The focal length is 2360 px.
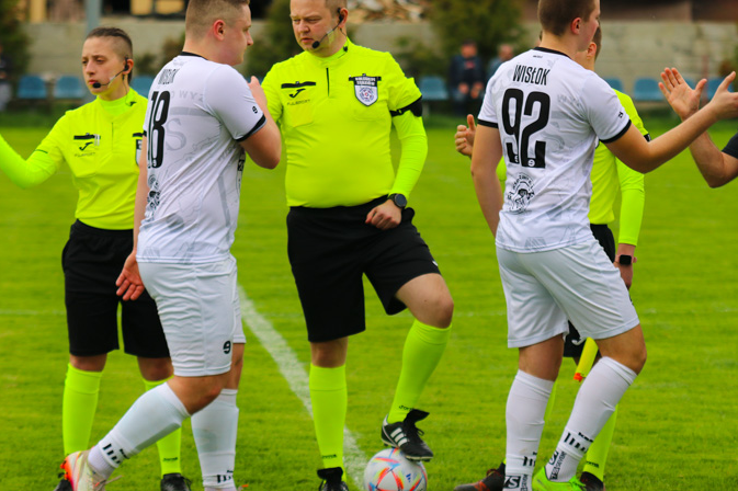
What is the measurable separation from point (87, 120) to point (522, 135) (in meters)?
2.60

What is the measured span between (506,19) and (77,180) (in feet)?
155

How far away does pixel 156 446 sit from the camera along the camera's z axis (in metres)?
13.0

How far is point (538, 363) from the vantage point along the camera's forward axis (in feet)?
32.7

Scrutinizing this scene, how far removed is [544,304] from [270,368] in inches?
272

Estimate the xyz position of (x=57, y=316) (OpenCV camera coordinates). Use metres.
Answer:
(-2.68, 0.61, 20.35)

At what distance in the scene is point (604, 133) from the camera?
30.8 feet

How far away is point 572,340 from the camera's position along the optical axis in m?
11.7

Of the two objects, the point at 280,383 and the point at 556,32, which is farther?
the point at 280,383

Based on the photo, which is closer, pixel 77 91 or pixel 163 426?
pixel 163 426

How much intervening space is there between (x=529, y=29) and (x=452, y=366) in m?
44.4

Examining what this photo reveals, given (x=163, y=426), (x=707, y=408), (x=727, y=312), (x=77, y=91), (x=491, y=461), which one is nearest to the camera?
(x=163, y=426)

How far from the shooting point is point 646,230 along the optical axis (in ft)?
96.3

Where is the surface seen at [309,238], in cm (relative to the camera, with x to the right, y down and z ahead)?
(-28, -3, 1107)

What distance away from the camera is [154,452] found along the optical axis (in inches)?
506

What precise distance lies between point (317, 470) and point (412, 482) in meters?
0.56

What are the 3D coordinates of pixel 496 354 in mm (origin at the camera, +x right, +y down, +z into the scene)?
(955, 819, 17697)

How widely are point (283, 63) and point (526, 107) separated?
2250 millimetres

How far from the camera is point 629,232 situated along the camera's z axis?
11.7 meters

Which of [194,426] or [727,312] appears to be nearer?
[194,426]

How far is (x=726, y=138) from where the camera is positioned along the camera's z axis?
4820 centimetres

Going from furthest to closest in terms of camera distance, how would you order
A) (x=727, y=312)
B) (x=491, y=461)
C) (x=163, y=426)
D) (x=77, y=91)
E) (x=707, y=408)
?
(x=77, y=91) → (x=727, y=312) → (x=707, y=408) → (x=491, y=461) → (x=163, y=426)

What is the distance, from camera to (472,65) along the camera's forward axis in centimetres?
5311
